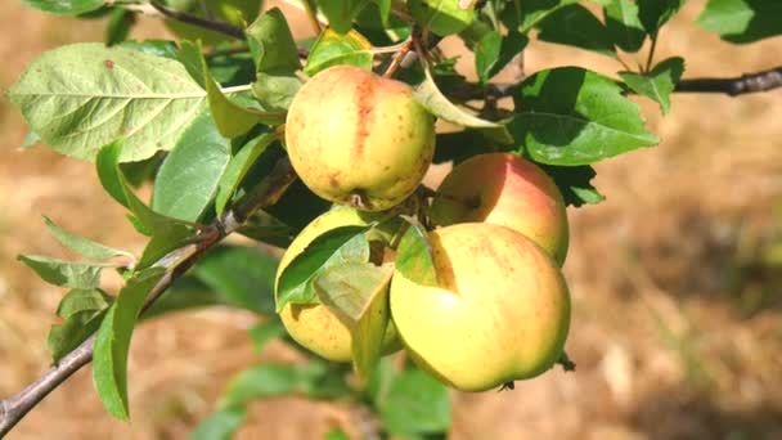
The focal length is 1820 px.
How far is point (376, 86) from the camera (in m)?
0.679
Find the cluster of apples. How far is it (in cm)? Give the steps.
Position in the image: (467, 236)
Edges: (305, 84), (544, 369)
Size in the image = sqrt((544 - 305)**2 + (369 - 84)**2) = 372 px
True size ~ 14.0 cm
Depth = focal length * true size / size in the image = 1820 * 14.0 / 372 = 68.5 cm
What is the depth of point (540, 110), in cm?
76.6
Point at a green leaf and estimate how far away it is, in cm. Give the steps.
Position in the image: (106, 99)
Edges: (8, 94), (201, 107)
Size in the image = sqrt((201 - 8)**2 + (107 - 94)**2) = 193 px
True size ~ 8.2 cm
Depth = focal length * true size / size in the image = 1820 * 8.2 / 193 = 77.3 cm
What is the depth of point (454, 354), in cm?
68.2
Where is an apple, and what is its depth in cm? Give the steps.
Position in the image: (484, 308)
Edges: (395, 324), (567, 293)
Size in the image = sqrt((567 - 395)**2 + (324 - 293)**2) = 175 px
True size ~ 6.6 cm
Depth = focal length * true size / size in the image = 1820 * 6.6 / 175 = 68.6 cm
